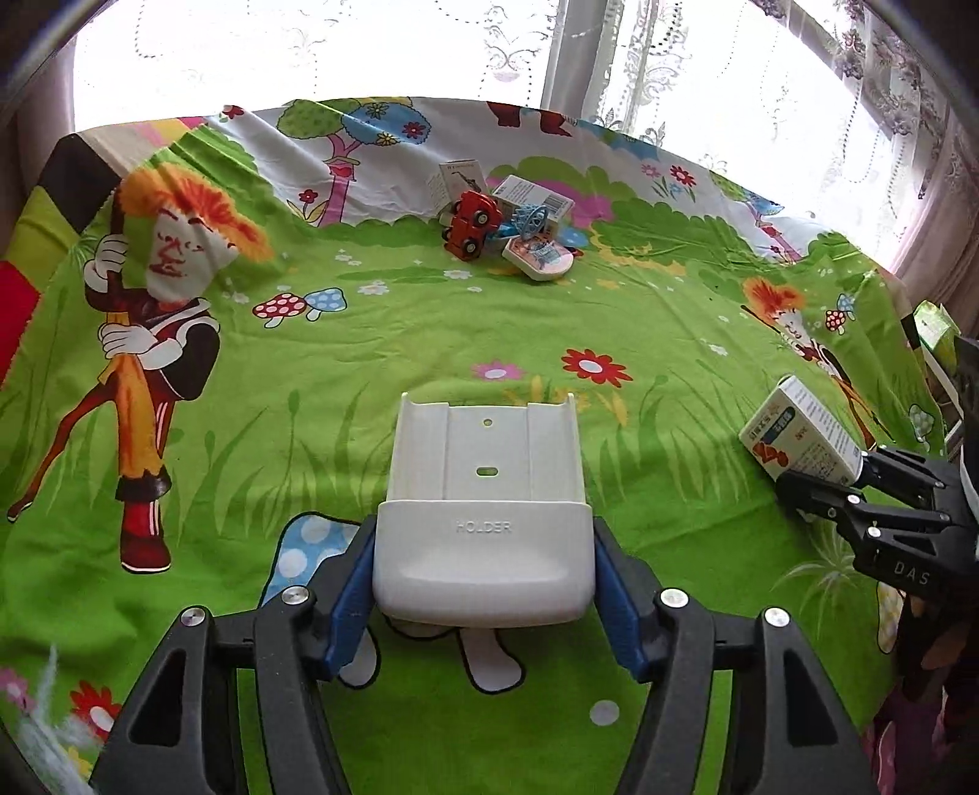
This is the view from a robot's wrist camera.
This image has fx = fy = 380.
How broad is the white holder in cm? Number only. 6.0
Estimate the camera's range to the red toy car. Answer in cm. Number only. 25.5
